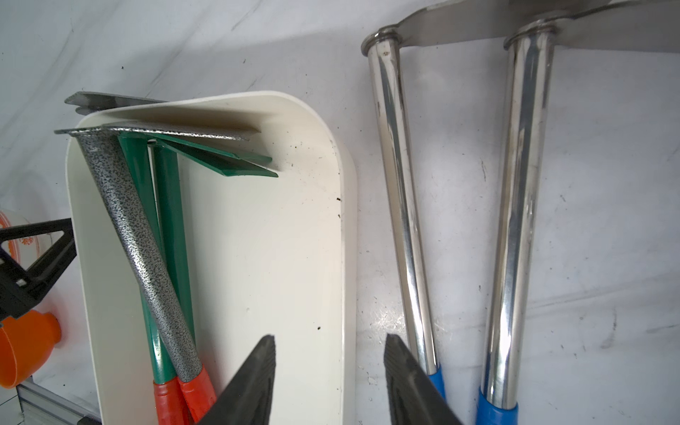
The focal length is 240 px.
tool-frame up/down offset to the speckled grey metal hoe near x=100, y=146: 0.051 m up
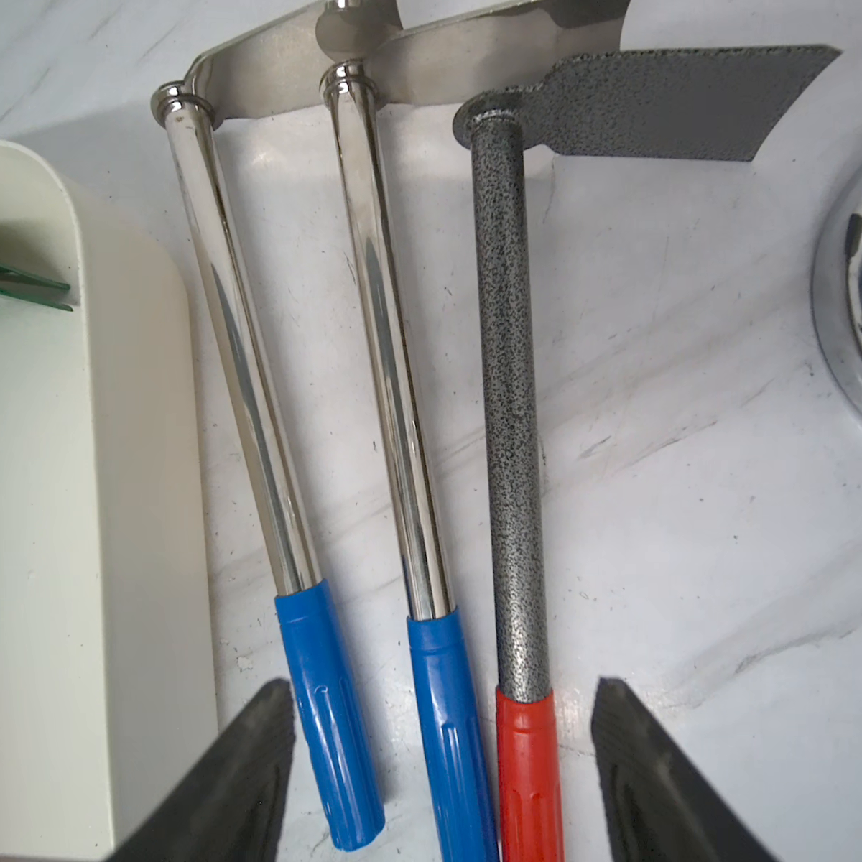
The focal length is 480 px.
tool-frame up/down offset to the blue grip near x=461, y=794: 0.139 m down
